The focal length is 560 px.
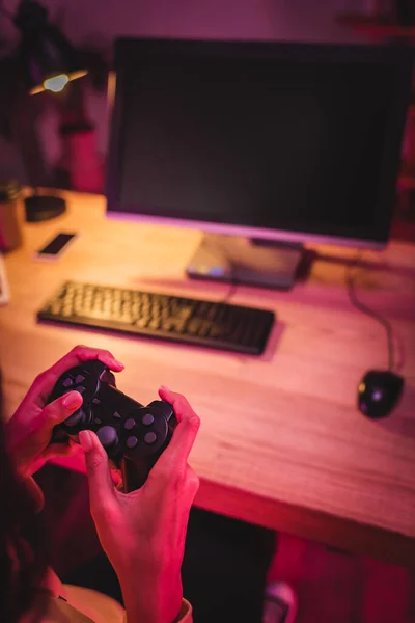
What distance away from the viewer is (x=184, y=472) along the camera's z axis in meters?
0.62

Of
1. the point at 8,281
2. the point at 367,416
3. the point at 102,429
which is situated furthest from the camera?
the point at 8,281

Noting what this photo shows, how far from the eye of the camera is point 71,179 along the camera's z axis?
7.41ft

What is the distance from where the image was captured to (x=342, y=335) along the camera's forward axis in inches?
38.7

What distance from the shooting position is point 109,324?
1.00m

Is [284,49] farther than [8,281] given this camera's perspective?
No

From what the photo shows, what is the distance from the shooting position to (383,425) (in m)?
0.82

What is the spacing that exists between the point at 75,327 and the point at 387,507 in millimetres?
612

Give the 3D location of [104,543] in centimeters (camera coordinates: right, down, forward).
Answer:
(-11, 25, 60)

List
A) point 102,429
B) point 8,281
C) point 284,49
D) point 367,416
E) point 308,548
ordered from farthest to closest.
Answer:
point 308,548, point 8,281, point 284,49, point 367,416, point 102,429

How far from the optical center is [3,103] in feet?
5.88

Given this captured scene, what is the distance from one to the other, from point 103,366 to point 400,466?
0.43 metres

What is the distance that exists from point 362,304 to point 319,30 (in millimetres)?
1543

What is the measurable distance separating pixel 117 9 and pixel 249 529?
6.37 feet

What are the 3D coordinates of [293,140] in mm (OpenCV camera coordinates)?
(159, -317, 1036)

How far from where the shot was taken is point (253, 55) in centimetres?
102

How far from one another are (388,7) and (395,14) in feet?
0.33

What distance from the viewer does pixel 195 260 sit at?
1173mm

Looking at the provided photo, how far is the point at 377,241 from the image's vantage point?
102 centimetres

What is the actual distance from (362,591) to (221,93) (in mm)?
1146

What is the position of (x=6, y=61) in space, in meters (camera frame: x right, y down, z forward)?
(-0.62, -0.78, 1.73)

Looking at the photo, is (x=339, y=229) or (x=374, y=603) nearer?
(x=339, y=229)
